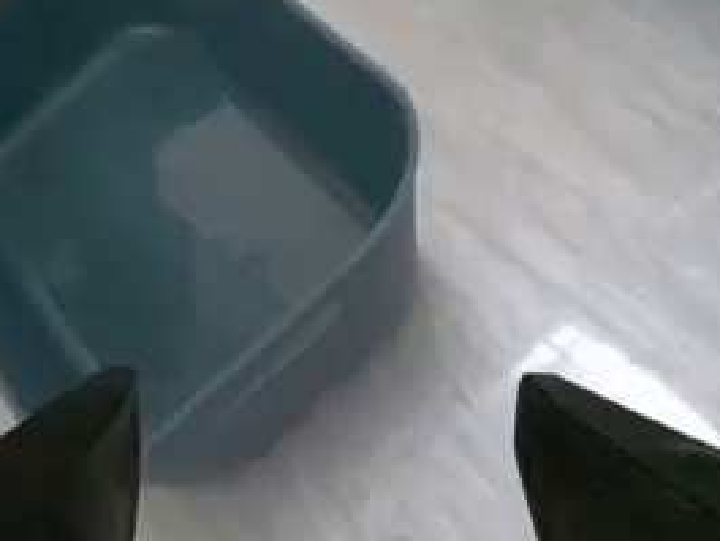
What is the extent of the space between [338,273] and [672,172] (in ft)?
0.43

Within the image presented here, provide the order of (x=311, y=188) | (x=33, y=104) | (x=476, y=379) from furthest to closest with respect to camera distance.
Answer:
1. (x=33, y=104)
2. (x=311, y=188)
3. (x=476, y=379)

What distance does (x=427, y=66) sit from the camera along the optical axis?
0.32 metres

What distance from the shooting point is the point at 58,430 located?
82 mm

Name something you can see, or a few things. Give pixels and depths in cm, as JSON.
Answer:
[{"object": "dark-blue bin", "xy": [158, 199], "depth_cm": 32.6}]

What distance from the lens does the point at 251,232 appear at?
309mm

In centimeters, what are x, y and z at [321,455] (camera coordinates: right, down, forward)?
(-1.3, 5.8, 27.8)

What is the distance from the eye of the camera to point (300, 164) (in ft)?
1.03

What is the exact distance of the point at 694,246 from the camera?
10.85 inches

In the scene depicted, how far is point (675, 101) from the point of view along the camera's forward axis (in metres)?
0.29

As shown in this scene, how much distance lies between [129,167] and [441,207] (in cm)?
12.3

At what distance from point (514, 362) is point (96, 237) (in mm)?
160

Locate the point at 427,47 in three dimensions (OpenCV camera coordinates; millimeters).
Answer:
(24, -82, 328)

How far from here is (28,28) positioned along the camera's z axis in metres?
0.33

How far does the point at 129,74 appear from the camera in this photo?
13.92 inches

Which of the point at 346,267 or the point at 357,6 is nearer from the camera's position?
the point at 346,267

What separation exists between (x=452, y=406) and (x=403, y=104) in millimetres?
99

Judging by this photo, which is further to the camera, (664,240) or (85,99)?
(85,99)
